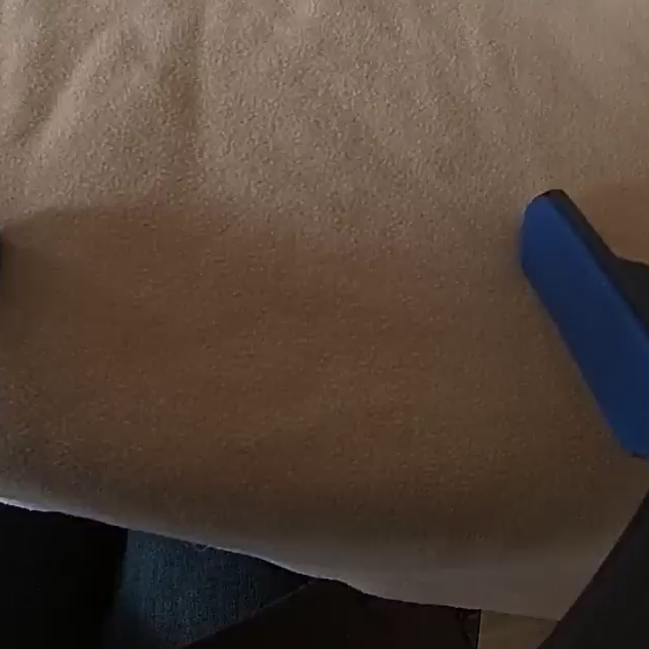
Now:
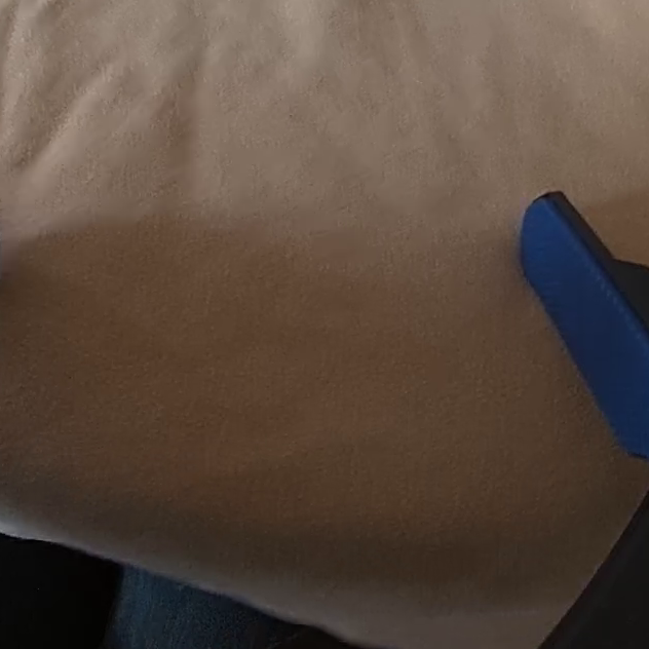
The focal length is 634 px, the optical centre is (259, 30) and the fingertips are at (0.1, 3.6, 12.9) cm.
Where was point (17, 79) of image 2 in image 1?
[12, 48]
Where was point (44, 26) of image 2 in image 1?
out of view
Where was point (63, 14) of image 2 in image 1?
out of view
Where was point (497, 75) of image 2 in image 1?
[494, 34]
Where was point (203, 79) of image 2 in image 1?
[202, 42]
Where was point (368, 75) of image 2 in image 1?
[367, 35]
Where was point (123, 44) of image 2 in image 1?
[118, 8]
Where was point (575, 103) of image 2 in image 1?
[572, 62]
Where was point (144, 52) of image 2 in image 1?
[139, 16]
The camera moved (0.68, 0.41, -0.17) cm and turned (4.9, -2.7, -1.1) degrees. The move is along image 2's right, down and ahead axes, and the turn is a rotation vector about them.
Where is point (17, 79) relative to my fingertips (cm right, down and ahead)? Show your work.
In image 1: (12, 48)
Lens distortion: noticeable, but triangulation still works here
Without the rotation = (12, 48) rotated by (-4.9, 2.7, 1.1) degrees = (44, 97)
Parallax in x = 44 - 17 = 27 px
Pixels from centre = 44 - 259 = -215 px
Depth = (focal length * move right - pixels from centre * move ahead) / parallax = (634 * 0.68 - (-215) * (-0.17)) / 27 = (431.12 - 36.55) / 27 = 394.57 / 27 = 14.6 cm
Right of the camera ≈ -5.9 cm
Down from the camera ≈ 1.2 cm
From the fingertips = (right, down, depth) - fingertips = (-5.9, 1.2, 14.6) - (0.1, 3.6, 12.9) = (-6.0, -2.4, 1.7) cm
Is that point where the fingertips would close? no
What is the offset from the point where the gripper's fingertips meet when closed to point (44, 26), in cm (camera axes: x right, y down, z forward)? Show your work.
In image 1: out of view, so can't triangulate
Estimated depth ≈ 17.2 cm
Right of the camera ≈ -6.1 cm
Down from the camera ≈ -0.1 cm
From the fingertips = (right, down, depth) - fingertips = (-6.1, -0.1, 17.2) - (0.1, 3.6, 12.9) = (-6.2, -3.7, 4.3) cm
Is that point where the fingertips would close? no
